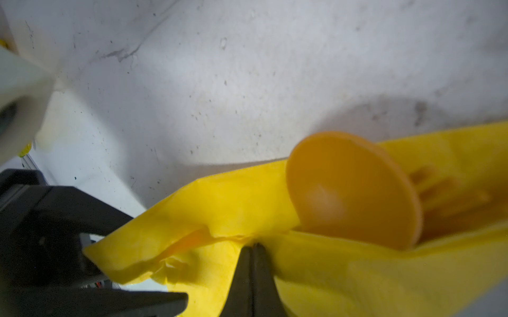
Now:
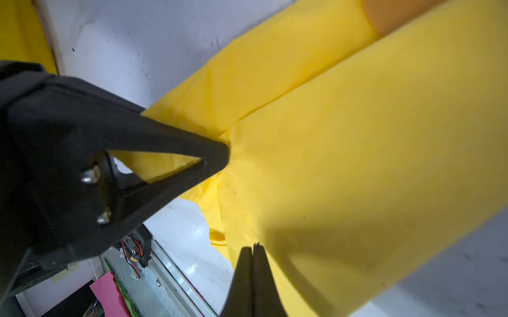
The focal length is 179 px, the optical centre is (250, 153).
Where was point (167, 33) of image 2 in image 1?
[121, 128]
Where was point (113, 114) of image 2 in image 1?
[60, 227]
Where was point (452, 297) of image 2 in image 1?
out of view
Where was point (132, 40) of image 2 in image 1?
[95, 120]
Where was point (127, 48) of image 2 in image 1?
[91, 123]
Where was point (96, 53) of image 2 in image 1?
[65, 115]
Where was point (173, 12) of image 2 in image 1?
[125, 116]
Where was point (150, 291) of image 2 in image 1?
out of view
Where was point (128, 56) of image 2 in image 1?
[91, 130]
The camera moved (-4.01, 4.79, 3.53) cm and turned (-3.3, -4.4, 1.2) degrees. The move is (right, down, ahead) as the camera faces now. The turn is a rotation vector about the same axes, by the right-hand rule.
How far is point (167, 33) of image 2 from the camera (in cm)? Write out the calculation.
Match in image 1: (121, 128)
Lens distortion: small, but non-square pixels can throw off triangulation
Depth ≈ 11.6 cm
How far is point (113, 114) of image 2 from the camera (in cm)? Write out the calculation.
Match in image 1: (60, 227)
Lens distortion: small
Corrected for the turn = (60, 227) rotated by (3.3, 4.4, -1.2) degrees = (92, 214)
Shift in y = 214 - 114 = 100 px
Pixels from centre = 214 - 153 = 61 px
Depth = (focal length * move down - pixels from centre * move ahead) / shift = (179 * 4.79 - 61 * 3.53) / 100 = (857.41 - 215.33) / 100 = 642.08 / 100 = 6.4 cm
